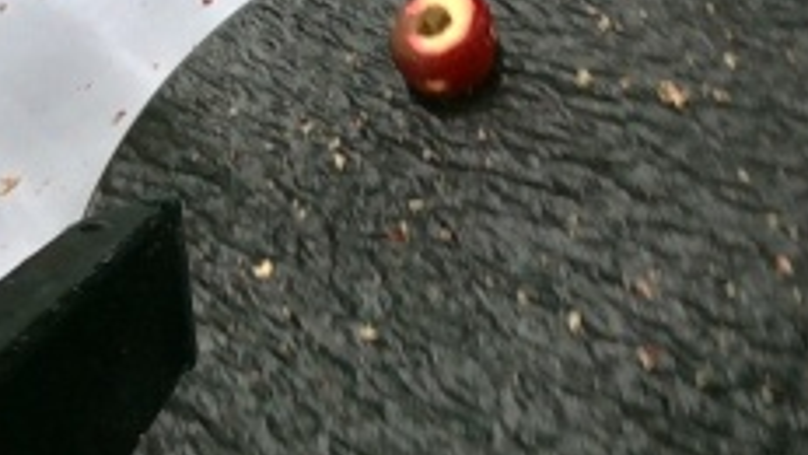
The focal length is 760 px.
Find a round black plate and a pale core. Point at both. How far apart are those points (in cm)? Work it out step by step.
Round black plate: pixel (610, 264), depth ≈ 17.0 cm
Pale core: pixel (442, 40), depth ≈ 19.6 cm
Gap across the image ≈ 6.6 cm
Depth gap = 19.6 − 17.0 = 2.6 cm
Straight-line distance = √(gap across the image² + depth gap²) = √(6.6² + 2.6²) = 7.1 cm
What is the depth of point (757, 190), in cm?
16.8
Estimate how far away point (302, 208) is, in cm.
19.9
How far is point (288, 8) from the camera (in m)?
0.23
